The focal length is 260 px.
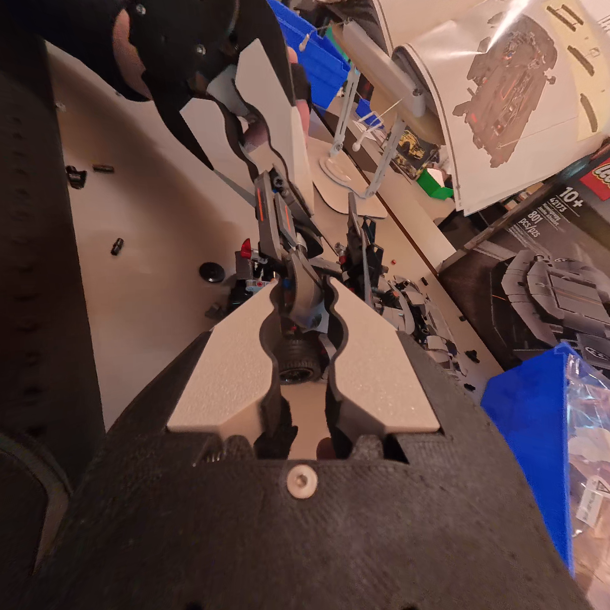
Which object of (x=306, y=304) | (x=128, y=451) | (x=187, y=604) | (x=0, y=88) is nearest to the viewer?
(x=187, y=604)

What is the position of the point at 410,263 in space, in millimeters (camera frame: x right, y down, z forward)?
(189, -74, 458)

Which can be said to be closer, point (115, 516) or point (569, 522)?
point (115, 516)

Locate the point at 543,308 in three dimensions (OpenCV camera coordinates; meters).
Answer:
(0.342, 0.006, 0.366)

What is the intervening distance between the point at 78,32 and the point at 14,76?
0.078 m

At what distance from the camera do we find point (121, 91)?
259 mm

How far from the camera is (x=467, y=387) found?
340mm

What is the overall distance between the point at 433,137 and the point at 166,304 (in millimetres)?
361

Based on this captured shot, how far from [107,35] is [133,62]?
2.9cm

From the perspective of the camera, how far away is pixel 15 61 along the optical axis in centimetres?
24.7

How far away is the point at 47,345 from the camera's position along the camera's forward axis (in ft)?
0.484

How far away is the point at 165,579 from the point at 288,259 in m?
0.115

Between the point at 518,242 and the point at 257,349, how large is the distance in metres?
0.460

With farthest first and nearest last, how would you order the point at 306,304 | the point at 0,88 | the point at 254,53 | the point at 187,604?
the point at 0,88, the point at 254,53, the point at 306,304, the point at 187,604

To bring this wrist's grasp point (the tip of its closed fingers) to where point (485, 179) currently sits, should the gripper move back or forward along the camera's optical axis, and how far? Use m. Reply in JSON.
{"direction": "forward", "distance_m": 0.162}

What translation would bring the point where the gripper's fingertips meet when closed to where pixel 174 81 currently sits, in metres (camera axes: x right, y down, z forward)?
(-0.084, -0.128, 0.011)

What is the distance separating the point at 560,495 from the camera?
16.3cm

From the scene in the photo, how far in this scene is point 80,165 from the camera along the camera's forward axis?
24.4 centimetres

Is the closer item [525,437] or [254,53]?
[254,53]

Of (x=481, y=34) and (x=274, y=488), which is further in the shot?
(x=481, y=34)

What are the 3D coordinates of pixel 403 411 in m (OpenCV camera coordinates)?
(0.026, 0.028, 0.067)

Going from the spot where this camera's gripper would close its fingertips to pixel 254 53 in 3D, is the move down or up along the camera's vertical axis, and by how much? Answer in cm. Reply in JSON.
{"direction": "up", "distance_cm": 13.6}

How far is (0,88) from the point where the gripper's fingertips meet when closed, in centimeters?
32.4

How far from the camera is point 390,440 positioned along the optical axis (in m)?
0.062

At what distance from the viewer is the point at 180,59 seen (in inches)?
6.26

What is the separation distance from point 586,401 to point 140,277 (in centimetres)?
40.6

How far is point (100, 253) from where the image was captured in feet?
0.685
